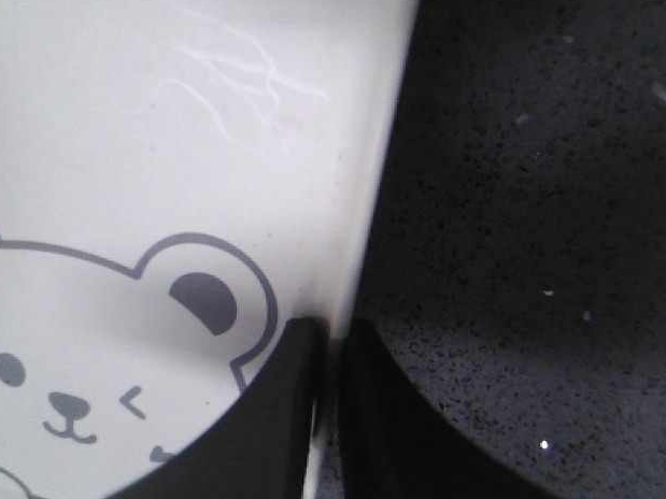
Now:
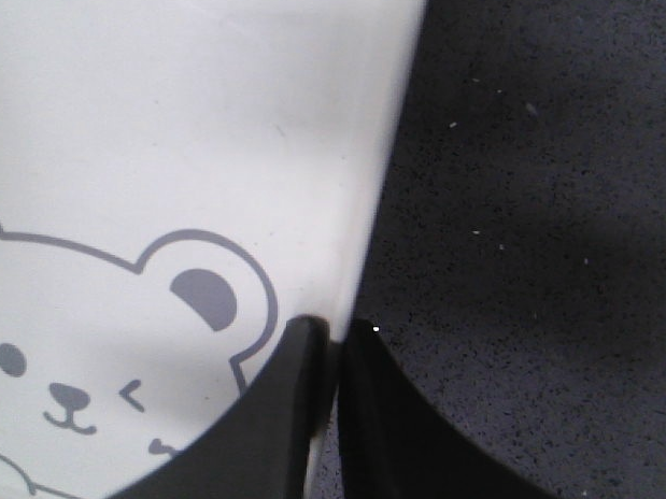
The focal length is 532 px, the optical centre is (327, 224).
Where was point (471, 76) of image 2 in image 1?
[558, 42]
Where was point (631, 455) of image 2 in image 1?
out of view
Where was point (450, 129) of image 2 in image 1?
[514, 133]
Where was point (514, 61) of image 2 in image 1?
[638, 15]
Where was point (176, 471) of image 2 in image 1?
on the gripper
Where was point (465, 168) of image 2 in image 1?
[535, 197]
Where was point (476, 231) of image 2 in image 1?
[545, 293]
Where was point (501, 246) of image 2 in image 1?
[584, 315]
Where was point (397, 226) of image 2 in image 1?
[421, 281]
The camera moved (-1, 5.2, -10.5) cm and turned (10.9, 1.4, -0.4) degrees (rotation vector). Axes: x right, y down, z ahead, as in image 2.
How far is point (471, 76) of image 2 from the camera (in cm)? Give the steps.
Match in image 1: (558, 42)
Lens distortion: small
Corrected for the turn = (558, 42) rotated by (-10.9, -1.4, 0.4) degrees = (534, 152)
Parallax in y = 152 - 76 = 76 px
Pixels from centre = 152 - 224 = -72 px
Depth = (focal length * move down - pixels from centre * move ahead) / parallax = (532 * 5.2 - (-72) * (-10.5)) / 76 = (2766.4 - 756) / 76 = 2010.4 / 76 = 26.5 cm
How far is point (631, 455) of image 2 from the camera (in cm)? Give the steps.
Match in image 1: out of view, so can't triangulate
Depth by eye ≈ 26.8 cm
